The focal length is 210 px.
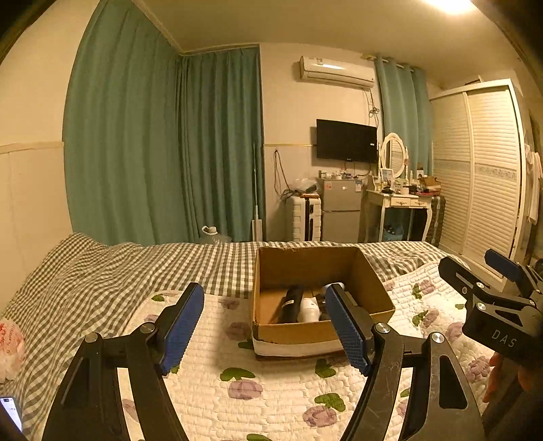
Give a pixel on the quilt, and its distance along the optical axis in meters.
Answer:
[271,390], 0.229 meters

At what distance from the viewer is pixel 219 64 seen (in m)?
1.91

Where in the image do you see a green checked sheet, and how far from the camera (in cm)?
(102,271), 42.4 cm

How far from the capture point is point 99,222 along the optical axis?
89.9cm

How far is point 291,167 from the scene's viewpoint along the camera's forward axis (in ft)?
7.18

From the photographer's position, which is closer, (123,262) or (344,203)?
(123,262)

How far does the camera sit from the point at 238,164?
222.3 cm

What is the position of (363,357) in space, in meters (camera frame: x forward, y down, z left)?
(0.056, 0.047, -0.033)

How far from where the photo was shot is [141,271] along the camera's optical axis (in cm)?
45.0

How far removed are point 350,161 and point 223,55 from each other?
1964mm

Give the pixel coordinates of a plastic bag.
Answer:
[10,346]

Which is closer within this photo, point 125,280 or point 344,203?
point 125,280

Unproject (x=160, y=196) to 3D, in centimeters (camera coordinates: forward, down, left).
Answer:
(164.7, -22.6, 96.7)

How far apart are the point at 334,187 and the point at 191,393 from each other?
1.88 m

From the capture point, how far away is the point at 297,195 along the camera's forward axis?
1.93 metres

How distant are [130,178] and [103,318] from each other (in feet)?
4.03

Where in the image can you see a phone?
(12, 412)

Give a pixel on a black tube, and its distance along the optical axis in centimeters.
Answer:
(292,302), 35.1 centimeters

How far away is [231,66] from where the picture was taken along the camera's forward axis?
1920 millimetres

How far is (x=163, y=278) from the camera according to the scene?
1.428 ft

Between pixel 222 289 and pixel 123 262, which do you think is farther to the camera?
pixel 123 262

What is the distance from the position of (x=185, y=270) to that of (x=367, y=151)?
2245 millimetres

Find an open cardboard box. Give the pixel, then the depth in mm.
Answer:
(373,281), 336 mm
